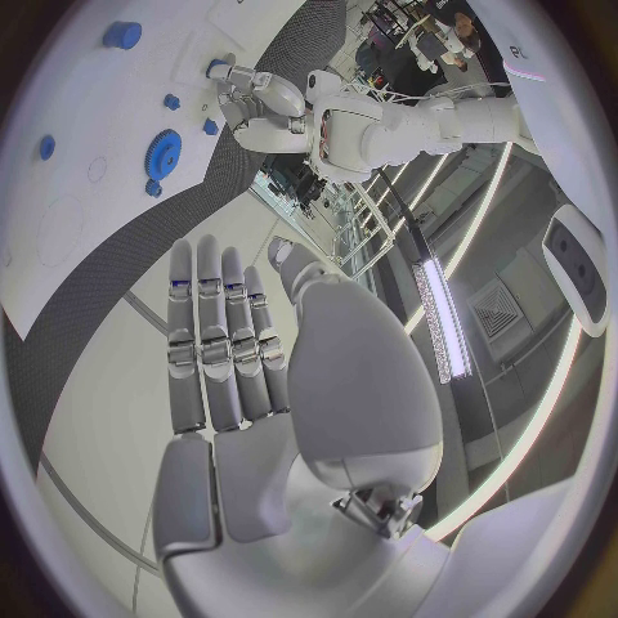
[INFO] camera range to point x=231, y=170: 0.410 m
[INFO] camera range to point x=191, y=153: 0.214 m
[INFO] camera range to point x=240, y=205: 1.212 m
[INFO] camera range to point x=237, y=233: 1.197 m
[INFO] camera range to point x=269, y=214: 1.330 m
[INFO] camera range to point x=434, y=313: 0.486 m
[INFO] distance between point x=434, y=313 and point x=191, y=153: 0.726 m
